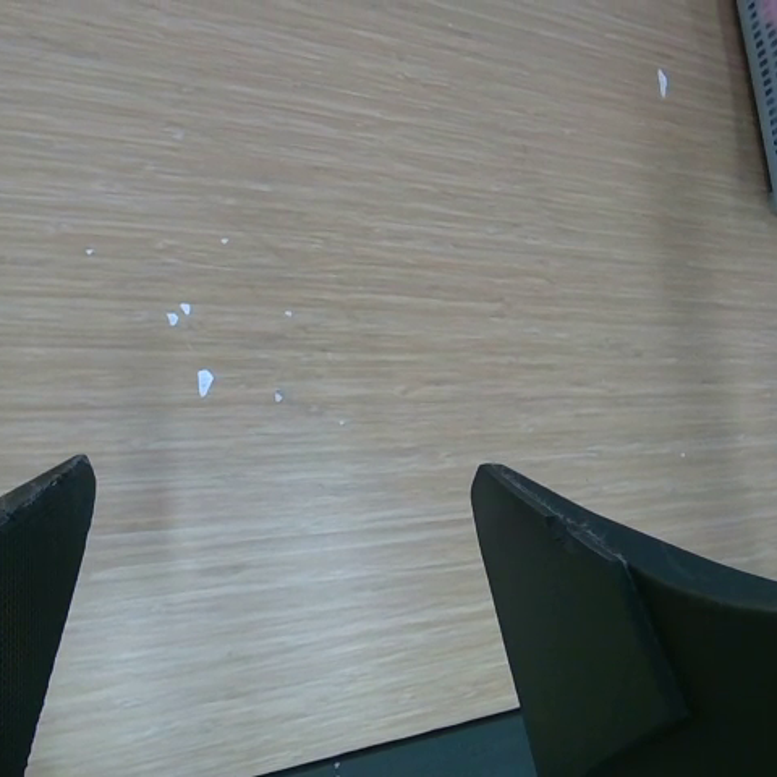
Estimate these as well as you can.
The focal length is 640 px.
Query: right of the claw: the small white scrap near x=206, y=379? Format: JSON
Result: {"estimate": false}
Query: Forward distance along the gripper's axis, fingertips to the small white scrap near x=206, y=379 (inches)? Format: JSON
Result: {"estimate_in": 6.5}
